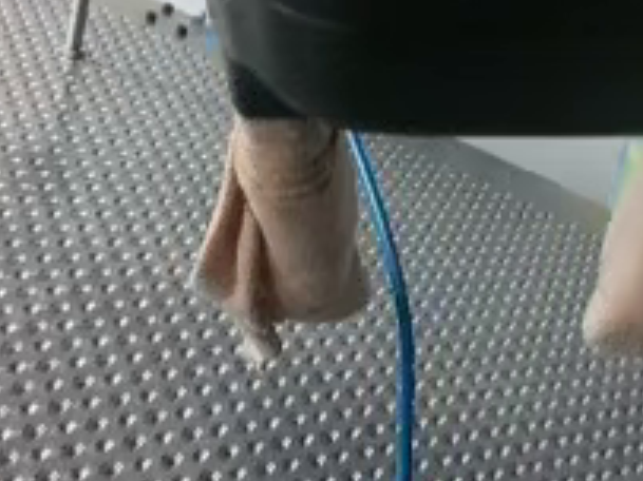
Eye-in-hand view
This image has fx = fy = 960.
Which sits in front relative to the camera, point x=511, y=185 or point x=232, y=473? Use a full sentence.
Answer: Out of point x=511, y=185 and point x=232, y=473, closest to the camera is point x=232, y=473.
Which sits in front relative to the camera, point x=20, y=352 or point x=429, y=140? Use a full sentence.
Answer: Out of point x=20, y=352 and point x=429, y=140, closest to the camera is point x=20, y=352.
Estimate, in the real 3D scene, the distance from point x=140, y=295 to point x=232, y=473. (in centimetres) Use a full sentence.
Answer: The distance of point x=140, y=295 from point x=232, y=473 is about 13.5 centimetres.
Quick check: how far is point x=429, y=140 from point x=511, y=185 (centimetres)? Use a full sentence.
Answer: Taking depth into account, point x=429, y=140 and point x=511, y=185 are 8.4 centimetres apart.
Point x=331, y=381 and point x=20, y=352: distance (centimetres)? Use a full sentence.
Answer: Point x=331, y=381 and point x=20, y=352 are 16.4 centimetres apart.
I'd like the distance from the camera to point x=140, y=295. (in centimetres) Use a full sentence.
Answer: The image puts point x=140, y=295 at a depth of 57.0 centimetres.
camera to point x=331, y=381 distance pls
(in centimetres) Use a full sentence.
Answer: From the viewpoint of this photo, point x=331, y=381 is 55.3 centimetres away.
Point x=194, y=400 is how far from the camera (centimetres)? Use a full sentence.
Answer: In this image, the depth of point x=194, y=400 is roughly 51.4 centimetres.
